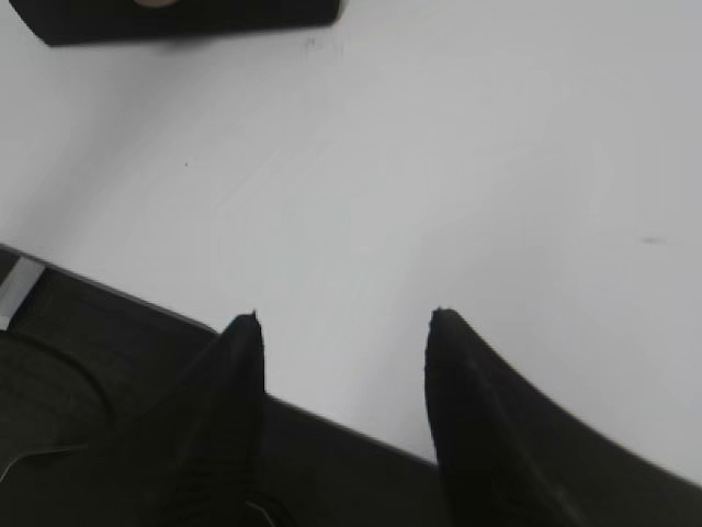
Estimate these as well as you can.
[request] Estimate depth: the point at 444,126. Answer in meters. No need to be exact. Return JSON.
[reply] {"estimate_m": 0.40}
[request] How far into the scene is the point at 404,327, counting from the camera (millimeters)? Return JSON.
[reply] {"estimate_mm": 336}
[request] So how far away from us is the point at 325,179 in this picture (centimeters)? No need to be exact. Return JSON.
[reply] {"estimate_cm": 38}
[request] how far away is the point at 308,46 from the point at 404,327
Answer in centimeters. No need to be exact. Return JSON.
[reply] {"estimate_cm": 24}
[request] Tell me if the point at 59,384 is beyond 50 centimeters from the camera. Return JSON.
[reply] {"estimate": true}
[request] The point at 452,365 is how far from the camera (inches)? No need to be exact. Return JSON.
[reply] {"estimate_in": 4}
